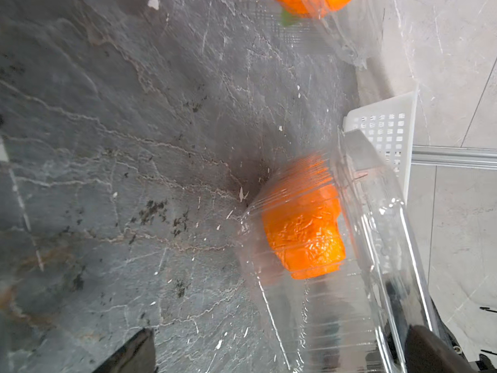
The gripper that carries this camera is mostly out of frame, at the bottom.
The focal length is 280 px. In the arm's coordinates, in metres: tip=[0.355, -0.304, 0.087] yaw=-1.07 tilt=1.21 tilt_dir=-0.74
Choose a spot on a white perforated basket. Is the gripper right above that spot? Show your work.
White perforated basket: pixel (382, 119)
Where the gripper would land: (133, 306)
Error right in the image ≈ 0.366 m
Error up in the image ≈ 0.097 m
Image right, in the arm's axes = (cos(yaw), sin(yaw)) = (cos(-1.07), sin(-1.07)) = (0.480, -0.877)
Image up, in the arm's axes = (-sin(yaw), cos(yaw)) = (0.877, 0.480)
Move = error right × image right + error up × image up = 0.366 × (0.480, -0.877) + 0.097 × (0.877, 0.480) = (0.261, -0.274) m
Goal = tip + move = (0.355, -0.304) + (0.261, -0.274) = (0.616, -0.578) m
Length of the move = √(0.261² + (-0.274)²) = 0.378 m
Lined up (within 0.02 m)? 0.378 ≥ 0.02, so no
